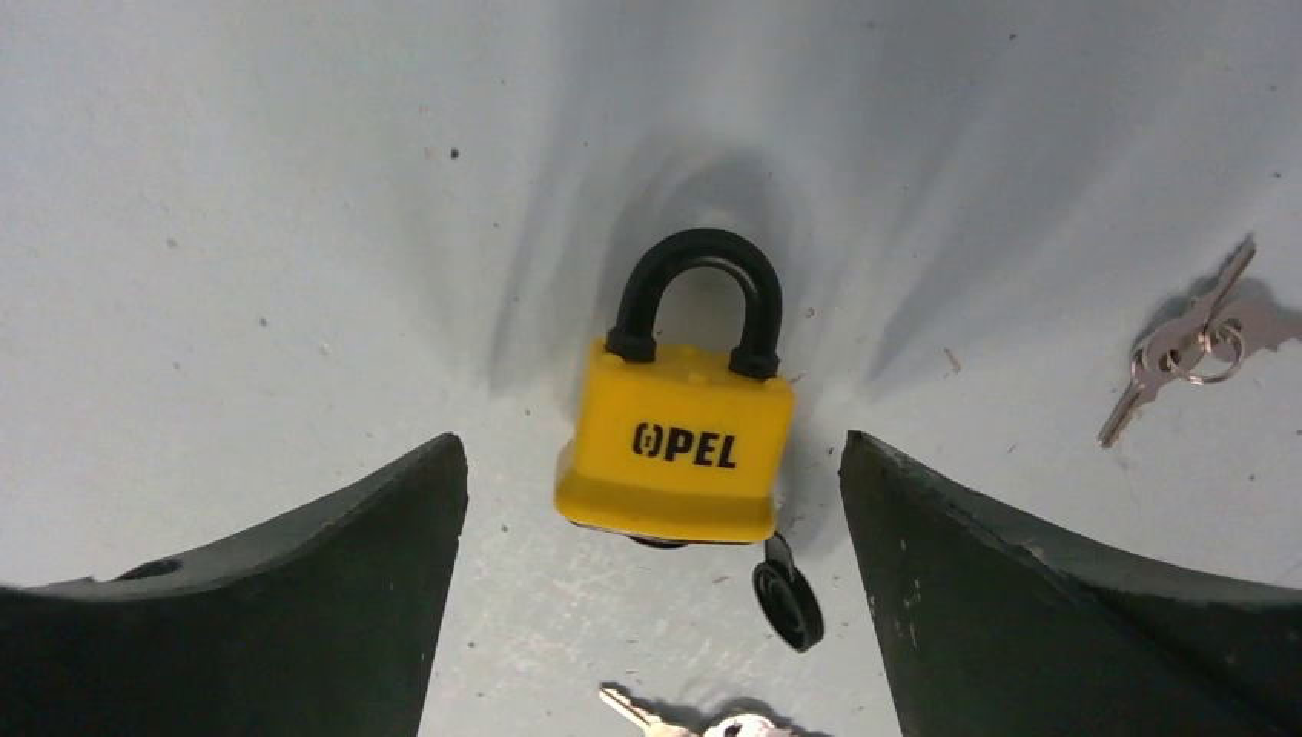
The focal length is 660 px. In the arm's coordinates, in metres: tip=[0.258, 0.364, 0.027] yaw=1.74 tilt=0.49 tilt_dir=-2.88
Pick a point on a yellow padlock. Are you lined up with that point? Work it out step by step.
Yellow padlock: at (671, 456)
Where the gripper would land: (654, 447)
Error right in the image ~ 0.004 m
Error up in the image ~ 0.006 m
Image right, in the arm's axes = (cos(yaw), sin(yaw)) = (cos(1.74), sin(1.74)) = (-0.168, 0.986)
Image up, in the arm's axes = (-sin(yaw), cos(yaw)) = (-0.986, -0.168)
Move = error right * image right + error up * image up = 0.004 * (-0.168, 0.986) + 0.006 * (-0.986, -0.168) = (-0.007, 0.003) m
New position = tip + move = (0.258, 0.364) + (-0.007, 0.003) = (0.251, 0.367) m
Length of the move = sqrt((-0.007)**2 + 0.003**2) = 0.008 m
Lined up (within 0.02 m)? 0.008 < 0.02, so yes
